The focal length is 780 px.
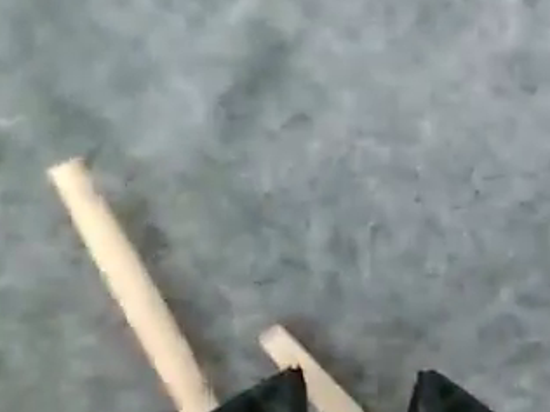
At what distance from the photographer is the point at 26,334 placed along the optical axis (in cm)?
12.4

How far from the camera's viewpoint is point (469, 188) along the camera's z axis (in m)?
0.114

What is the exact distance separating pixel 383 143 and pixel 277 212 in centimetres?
1.9

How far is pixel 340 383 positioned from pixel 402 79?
0.050 metres

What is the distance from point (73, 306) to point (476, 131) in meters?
0.065

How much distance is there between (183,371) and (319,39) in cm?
5.5

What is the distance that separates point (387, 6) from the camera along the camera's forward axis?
0.107 metres

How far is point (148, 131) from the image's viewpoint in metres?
0.113

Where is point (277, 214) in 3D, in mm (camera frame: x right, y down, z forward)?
(0, 1, 117)

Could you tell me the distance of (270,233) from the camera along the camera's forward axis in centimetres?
11.8

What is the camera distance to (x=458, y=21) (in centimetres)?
10.7

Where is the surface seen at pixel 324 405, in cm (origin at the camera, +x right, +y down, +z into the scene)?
(0.8, 3.3, 12.7)

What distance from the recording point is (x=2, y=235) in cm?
11.8

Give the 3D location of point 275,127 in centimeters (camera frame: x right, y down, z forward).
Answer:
(0.0, -1.1, 11.2)

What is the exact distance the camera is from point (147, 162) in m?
0.114

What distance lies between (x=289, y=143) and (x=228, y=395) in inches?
1.69

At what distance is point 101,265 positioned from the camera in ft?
0.388
